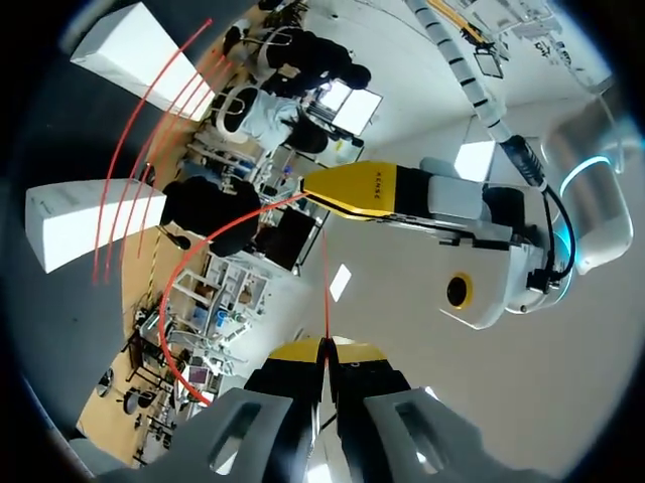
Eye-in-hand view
What's the camera depth reading for the spot at pixel (481,269)? Answer in a sentence.
The spot at pixel (481,269) sits about 0.4 ft away.
Tell me how much more distant the spot at pixel (387,236) is than the spot at pixel (198,162). Answer in a sentence.
The spot at pixel (387,236) is 4.1 ft farther back.
In terms of depth, which comes first from the camera: the spot at pixel (305,169) or the spot at pixel (478,349)? Answer in a sentence.
I'd say the spot at pixel (478,349).
Depth to the spot at pixel (303,336), please. Tell me briefly.
About 14.0 ft from the camera.
Can you measure the spot at pixel (305,169) to the spot at pixel (387,236)? Tell me briefly.
Approximately 11.7 ft.
